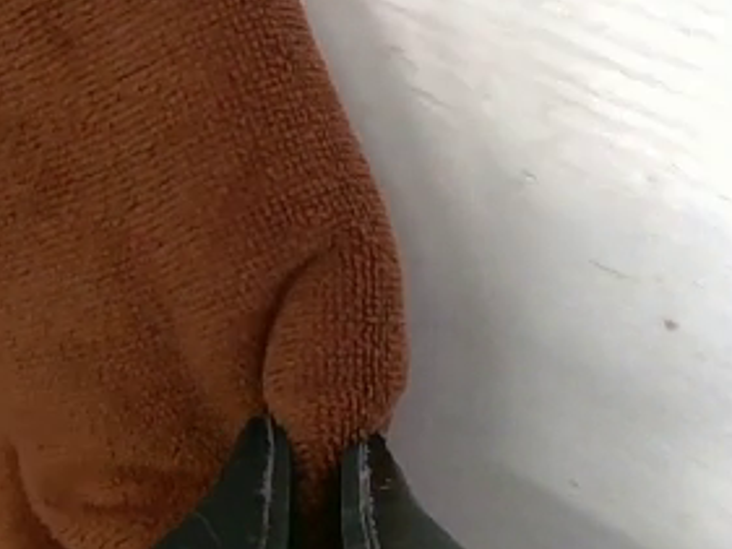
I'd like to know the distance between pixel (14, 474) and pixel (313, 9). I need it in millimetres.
92 millimetres
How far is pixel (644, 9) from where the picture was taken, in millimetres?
158 millimetres
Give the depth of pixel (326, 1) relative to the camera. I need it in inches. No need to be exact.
7 inches
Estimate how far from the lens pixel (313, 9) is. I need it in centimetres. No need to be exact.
17 centimetres
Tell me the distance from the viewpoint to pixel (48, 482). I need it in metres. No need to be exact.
0.15 metres
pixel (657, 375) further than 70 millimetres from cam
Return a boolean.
True
